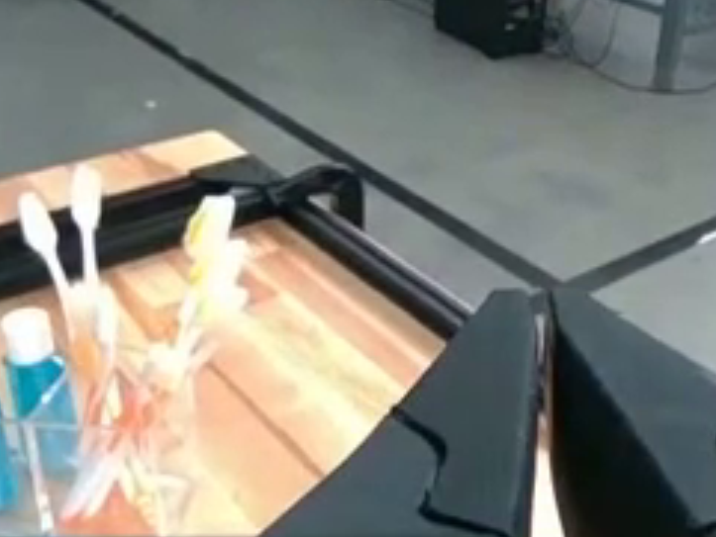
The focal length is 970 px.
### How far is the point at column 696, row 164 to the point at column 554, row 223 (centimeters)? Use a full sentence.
The point at column 696, row 164 and the point at column 554, row 223 sit about 63.1 cm from each other.

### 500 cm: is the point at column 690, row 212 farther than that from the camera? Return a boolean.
false

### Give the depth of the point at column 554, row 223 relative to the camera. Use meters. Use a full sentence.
In this image, the depth of the point at column 554, row 223 is roughly 2.551 m.

